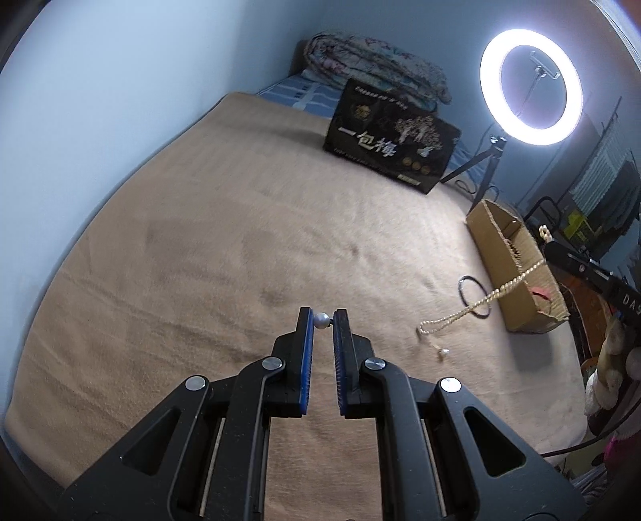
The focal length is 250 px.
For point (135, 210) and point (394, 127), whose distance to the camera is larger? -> Point (394, 127)
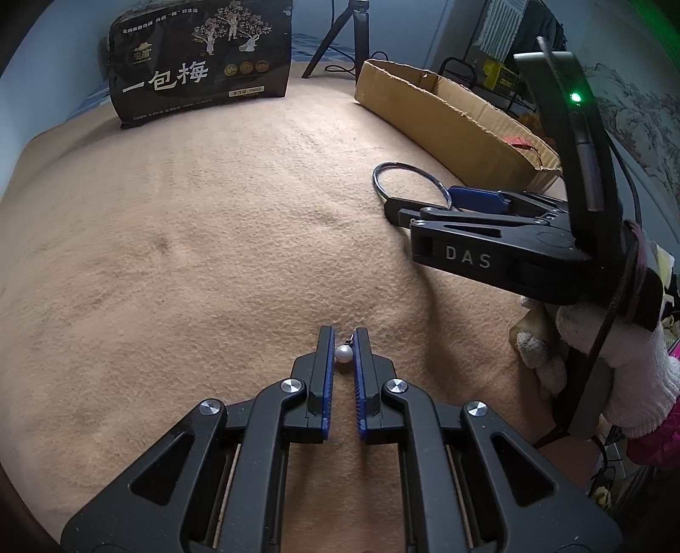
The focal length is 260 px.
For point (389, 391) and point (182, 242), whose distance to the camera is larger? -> Point (182, 242)
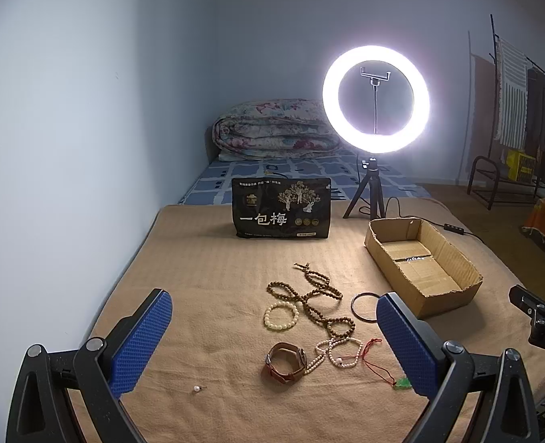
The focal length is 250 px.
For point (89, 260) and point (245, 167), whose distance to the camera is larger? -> Point (245, 167)
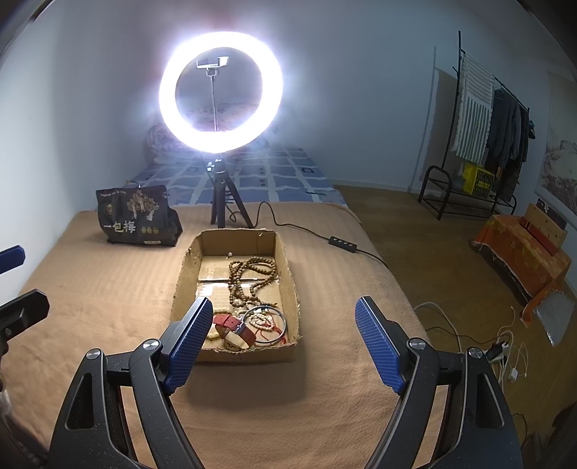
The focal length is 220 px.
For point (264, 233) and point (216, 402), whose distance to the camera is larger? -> Point (264, 233)
